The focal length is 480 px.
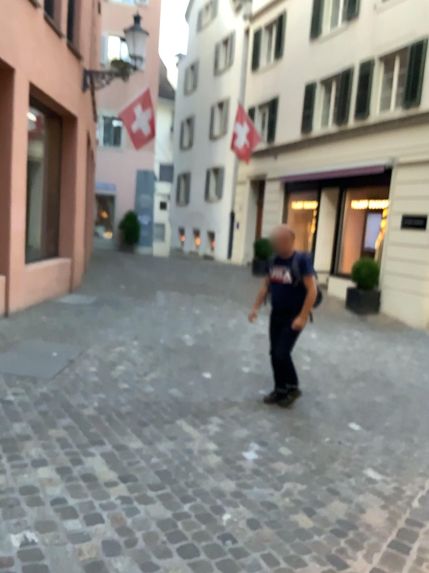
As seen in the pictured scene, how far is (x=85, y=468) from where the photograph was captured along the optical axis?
2697mm

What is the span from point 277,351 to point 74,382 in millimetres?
1779

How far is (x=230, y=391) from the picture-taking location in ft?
14.4

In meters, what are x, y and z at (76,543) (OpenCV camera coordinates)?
(-0.57, 1.10, 2.02)

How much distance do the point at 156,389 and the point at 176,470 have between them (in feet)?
4.68

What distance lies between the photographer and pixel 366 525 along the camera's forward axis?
2.58 meters

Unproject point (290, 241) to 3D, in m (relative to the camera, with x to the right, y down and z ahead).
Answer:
(0.68, -0.34, 4.28)

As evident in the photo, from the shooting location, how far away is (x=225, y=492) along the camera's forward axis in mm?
2689

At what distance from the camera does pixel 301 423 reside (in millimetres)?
4039

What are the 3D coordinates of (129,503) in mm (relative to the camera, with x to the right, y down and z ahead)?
(-419, 1111, 2410)

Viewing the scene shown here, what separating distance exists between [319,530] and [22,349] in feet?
10.6

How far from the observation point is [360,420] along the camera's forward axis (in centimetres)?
448

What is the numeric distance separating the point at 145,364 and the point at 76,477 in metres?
2.27

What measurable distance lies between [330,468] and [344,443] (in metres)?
0.57

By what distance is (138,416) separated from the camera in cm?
361

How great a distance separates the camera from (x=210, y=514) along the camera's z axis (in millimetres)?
2434

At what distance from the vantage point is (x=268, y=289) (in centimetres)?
435
